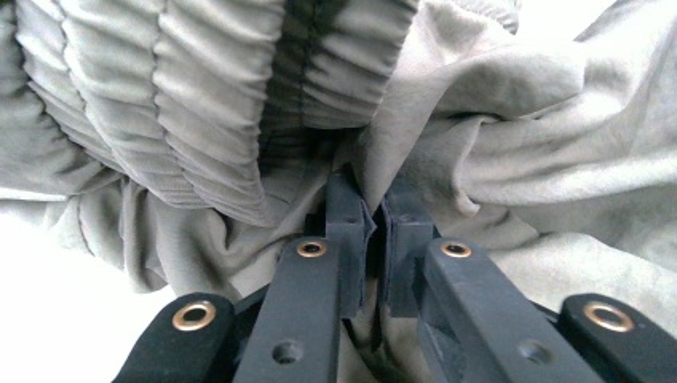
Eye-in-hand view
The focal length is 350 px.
The surface at (289, 88) appears at a camera distance of 9.3 cm.
In this image, the depth of the surface at (345, 179) is roughly 10.0 cm.
From where the picture was taken, the surface at (390, 142) is about 8.9 cm away.
Between the surface at (289, 88) and the surface at (399, 292), the distance is 6.0 cm.
